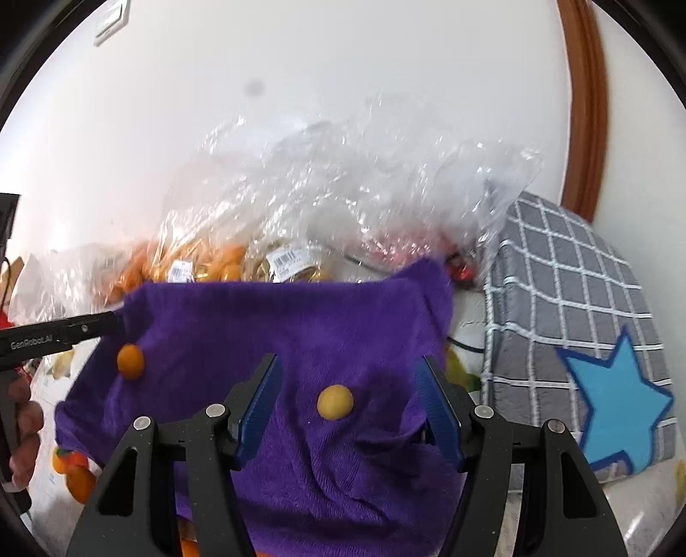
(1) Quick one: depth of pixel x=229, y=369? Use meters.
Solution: Approximately 0.206 meters.
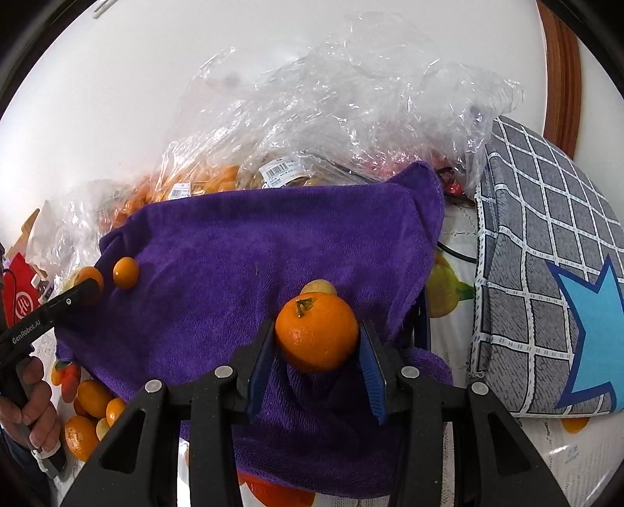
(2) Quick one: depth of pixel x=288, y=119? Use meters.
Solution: Approximately 0.252 meters.
